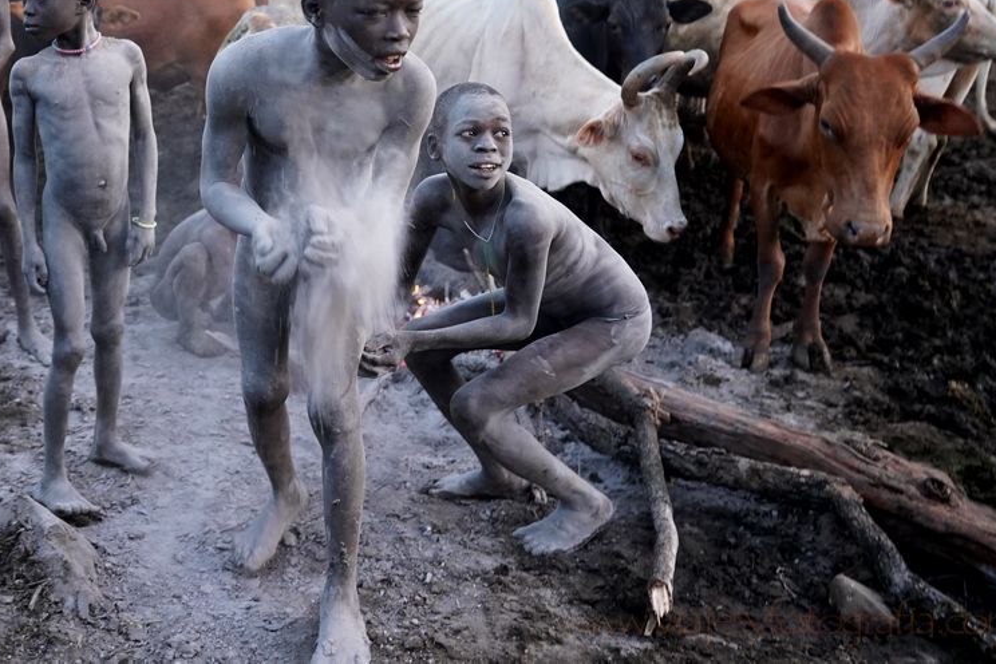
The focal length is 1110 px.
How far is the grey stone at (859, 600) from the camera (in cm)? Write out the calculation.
Edge pixels: (829, 586), (897, 626)
Actual size ≈ 24.9 cm
Size in pixels = √((897 - 829)² + (626 - 586)²) = 79 px
Depth = focal length · actual size / size in pixels = 1110 · 24.9 / 79 = 349.9 cm
